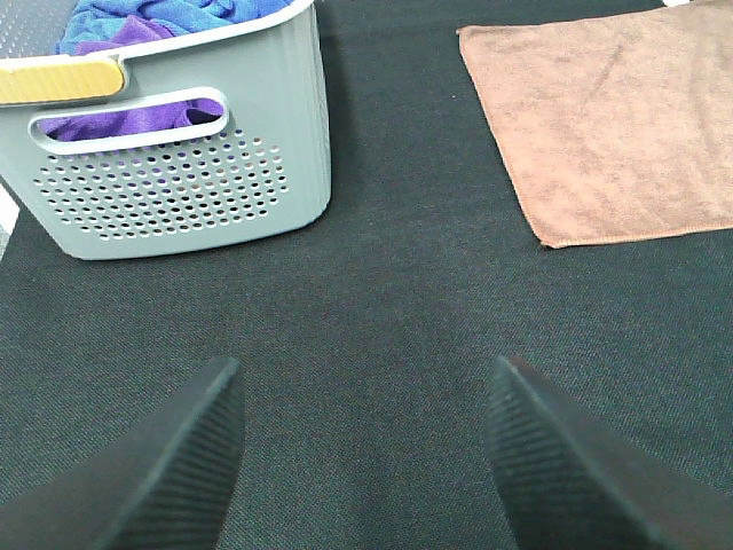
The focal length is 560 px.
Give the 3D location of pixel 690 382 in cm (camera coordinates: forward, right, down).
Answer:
(37.6, 21.4, 8.7)

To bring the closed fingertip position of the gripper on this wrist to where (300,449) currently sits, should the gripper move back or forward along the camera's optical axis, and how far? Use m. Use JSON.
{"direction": "forward", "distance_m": 0.242}

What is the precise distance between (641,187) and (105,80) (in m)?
0.419

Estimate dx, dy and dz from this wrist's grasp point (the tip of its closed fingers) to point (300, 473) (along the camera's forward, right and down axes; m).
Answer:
(0.232, -0.040, 0.107)

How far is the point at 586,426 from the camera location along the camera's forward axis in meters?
0.089

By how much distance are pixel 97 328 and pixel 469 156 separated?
347 millimetres

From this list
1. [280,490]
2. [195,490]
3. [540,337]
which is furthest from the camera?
[540,337]

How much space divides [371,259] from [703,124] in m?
0.343

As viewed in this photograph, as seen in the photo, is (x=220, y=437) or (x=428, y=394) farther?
(x=428, y=394)

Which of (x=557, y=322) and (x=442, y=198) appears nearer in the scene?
(x=557, y=322)

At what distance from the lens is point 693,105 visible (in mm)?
550

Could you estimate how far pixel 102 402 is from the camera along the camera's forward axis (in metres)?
0.393

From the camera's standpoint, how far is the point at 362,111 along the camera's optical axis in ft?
1.907

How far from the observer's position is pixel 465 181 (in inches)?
19.98

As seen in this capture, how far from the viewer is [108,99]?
33.9cm

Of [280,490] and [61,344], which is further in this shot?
[61,344]

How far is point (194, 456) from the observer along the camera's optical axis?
91 millimetres

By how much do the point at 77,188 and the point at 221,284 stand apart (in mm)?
124

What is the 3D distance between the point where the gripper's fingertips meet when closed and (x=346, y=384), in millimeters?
276

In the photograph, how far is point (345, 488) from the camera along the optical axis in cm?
34.6

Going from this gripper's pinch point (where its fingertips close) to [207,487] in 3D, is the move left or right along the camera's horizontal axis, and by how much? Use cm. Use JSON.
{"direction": "left", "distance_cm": 2.7}

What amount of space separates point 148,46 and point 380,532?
0.307 metres

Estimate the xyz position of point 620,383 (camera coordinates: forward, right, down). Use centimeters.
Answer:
(37.9, 17.0, 8.9)

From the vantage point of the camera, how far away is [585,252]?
0.448 meters

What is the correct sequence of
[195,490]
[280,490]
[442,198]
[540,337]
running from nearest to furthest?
[195,490] → [280,490] → [540,337] → [442,198]

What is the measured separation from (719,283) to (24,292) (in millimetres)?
537

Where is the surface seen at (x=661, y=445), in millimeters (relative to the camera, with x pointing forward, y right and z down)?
(351, 183, 120)
